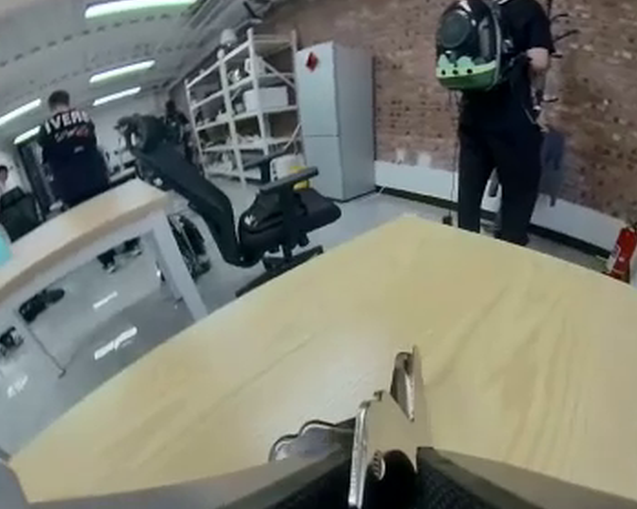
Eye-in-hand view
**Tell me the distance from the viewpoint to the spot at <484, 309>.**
approx. 8.7 inches

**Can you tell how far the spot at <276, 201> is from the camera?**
approx. 54.2 inches

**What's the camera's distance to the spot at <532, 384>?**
approx. 5.6 inches

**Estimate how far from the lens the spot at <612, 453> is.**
approx. 3.0 inches

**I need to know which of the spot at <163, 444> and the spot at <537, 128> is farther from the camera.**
the spot at <537, 128>

